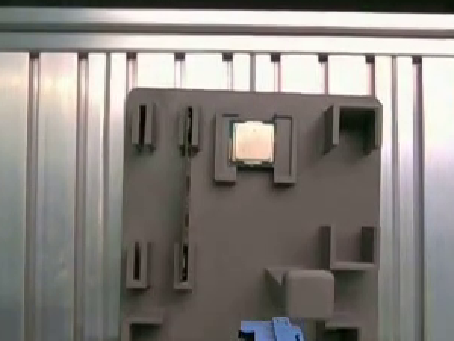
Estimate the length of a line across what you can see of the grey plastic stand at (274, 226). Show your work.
Real size ~ 20.1 cm
Endpoints: (123, 224), (377, 228)
Size in pixels = sqrt((377 - 123)**2 + (228 - 224)**2) = 254 px
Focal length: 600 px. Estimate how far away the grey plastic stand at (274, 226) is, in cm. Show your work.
Depth = focal length * real size / size in pixels = 600 * 20.1 / 254 = 47.5 cm
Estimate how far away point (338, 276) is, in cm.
48.3
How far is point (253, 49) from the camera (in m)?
0.494
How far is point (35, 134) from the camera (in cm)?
48.5
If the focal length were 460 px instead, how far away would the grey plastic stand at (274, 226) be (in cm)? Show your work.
Depth = focal length * real size / size in pixels = 460 * 20.1 / 254 = 36.4 cm
